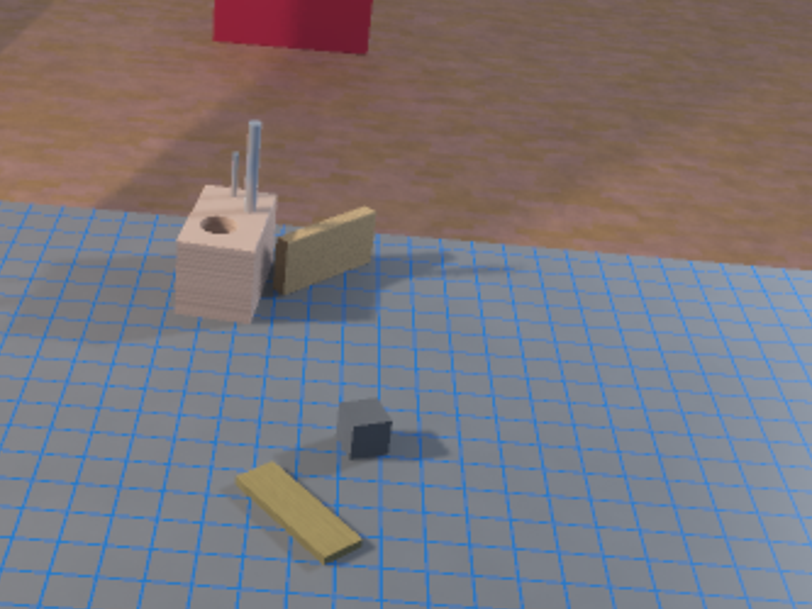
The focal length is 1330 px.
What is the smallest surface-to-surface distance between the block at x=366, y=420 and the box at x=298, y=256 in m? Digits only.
0.158
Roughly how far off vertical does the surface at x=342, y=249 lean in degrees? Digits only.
0
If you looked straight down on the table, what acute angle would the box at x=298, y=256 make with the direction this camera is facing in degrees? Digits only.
41
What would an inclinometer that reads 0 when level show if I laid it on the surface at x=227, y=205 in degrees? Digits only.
2
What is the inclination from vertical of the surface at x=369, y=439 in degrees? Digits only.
0
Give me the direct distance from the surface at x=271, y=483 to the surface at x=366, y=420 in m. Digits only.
0.067
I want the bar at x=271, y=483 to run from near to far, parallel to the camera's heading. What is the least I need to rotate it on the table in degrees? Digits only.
45
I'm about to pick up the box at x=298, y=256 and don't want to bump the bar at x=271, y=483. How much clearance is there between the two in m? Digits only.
0.190
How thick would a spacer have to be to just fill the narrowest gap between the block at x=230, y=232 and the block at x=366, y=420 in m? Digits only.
0.129
